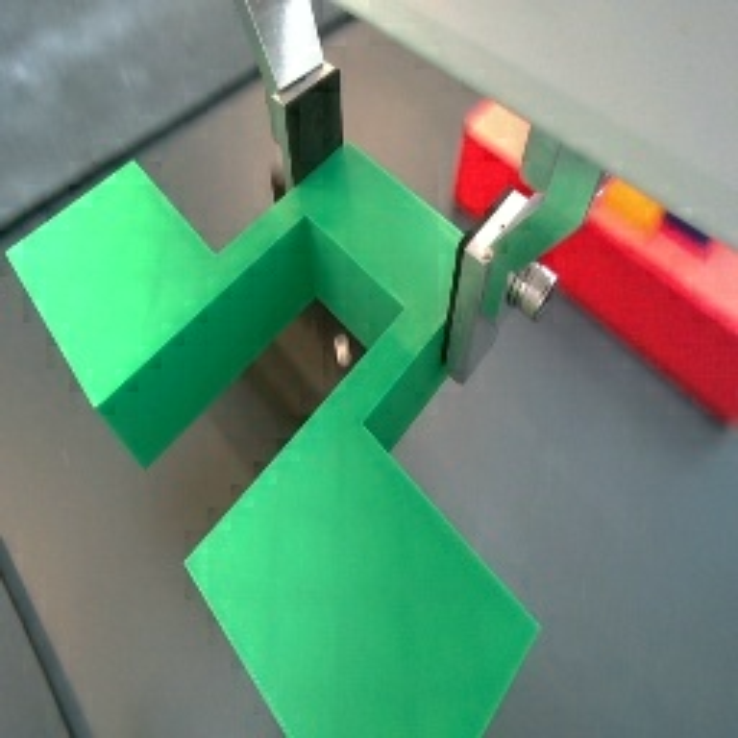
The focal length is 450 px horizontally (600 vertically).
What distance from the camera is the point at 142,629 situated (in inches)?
8.99

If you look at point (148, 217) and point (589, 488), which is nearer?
point (148, 217)

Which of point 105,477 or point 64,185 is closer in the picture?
point 105,477

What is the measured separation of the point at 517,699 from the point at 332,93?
0.223 m

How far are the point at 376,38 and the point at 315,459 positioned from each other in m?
0.465

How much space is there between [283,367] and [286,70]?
17.2 centimetres

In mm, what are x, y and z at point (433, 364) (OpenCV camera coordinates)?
(22, -1, 135)

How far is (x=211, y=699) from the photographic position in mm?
217

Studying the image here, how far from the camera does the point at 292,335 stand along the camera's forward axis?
0.988ft

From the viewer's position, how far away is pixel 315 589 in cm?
9.6

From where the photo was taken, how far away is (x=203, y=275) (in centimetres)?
13.9

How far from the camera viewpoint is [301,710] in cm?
8.7

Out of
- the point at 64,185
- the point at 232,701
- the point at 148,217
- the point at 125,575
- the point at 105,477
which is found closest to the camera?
the point at 148,217

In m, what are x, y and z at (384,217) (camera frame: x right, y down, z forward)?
(0.008, -0.036, 0.144)

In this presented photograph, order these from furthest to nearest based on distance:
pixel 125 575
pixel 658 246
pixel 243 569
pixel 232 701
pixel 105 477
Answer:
pixel 658 246 > pixel 105 477 > pixel 125 575 > pixel 232 701 > pixel 243 569

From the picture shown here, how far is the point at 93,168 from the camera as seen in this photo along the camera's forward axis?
366 millimetres

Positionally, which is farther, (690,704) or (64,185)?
(64,185)

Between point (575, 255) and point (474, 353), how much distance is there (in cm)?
22.2

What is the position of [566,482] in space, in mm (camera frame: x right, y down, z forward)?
(125, 52, 271)

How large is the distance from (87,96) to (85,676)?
1.067 feet

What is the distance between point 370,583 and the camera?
96mm

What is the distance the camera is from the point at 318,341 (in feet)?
0.985

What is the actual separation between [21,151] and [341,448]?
0.370m
